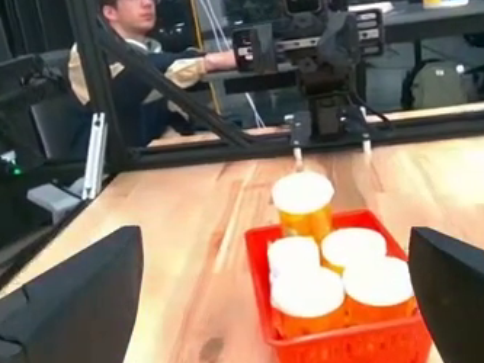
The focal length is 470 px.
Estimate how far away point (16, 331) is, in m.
0.061
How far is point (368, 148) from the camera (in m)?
0.728
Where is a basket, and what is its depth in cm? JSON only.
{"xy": [369, 353], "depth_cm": 29.0}
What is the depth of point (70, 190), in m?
0.763
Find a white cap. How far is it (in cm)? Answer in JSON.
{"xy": [303, 190], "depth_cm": 35.8}
